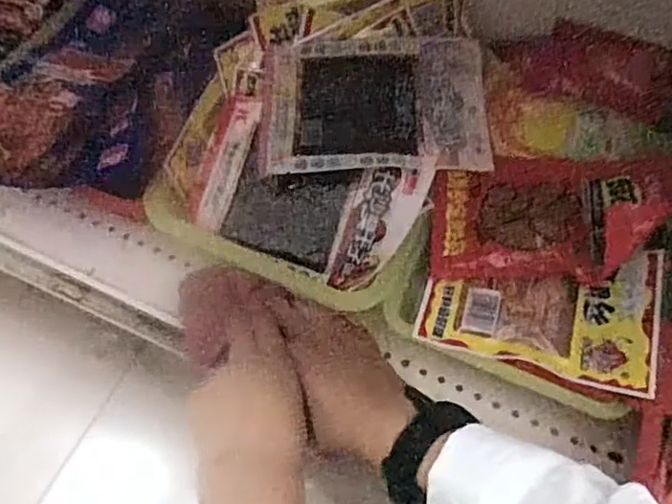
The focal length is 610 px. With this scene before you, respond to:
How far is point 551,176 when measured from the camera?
0.474 meters

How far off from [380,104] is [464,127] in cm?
6.9

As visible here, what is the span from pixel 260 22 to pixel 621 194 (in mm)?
312

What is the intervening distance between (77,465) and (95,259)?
198 millimetres

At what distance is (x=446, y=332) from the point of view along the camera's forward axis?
421mm

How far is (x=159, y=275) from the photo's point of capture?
1.626ft

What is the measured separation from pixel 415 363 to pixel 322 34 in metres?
0.278

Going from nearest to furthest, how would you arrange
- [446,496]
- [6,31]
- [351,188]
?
[446,496] < [351,188] < [6,31]

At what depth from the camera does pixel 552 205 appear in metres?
0.459

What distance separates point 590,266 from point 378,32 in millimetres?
254

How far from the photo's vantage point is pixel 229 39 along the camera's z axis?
0.498 metres

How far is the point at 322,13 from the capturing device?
1.691ft

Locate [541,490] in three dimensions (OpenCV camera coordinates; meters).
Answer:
(0.094, 0.108, 0.280)

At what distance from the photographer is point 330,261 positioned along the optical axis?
18.38 inches

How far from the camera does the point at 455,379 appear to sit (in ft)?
1.526

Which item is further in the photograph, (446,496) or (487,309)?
(487,309)

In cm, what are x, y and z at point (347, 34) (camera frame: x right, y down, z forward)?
(1.0, -18.1, 51.2)

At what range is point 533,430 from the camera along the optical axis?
0.450 m

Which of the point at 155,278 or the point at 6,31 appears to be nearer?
the point at 155,278

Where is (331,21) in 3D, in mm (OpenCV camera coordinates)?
(-4, -193, 514)

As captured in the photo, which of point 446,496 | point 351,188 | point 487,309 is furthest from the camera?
point 351,188

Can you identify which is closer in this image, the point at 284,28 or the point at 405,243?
the point at 405,243

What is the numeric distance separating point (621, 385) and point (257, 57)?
36.2 centimetres
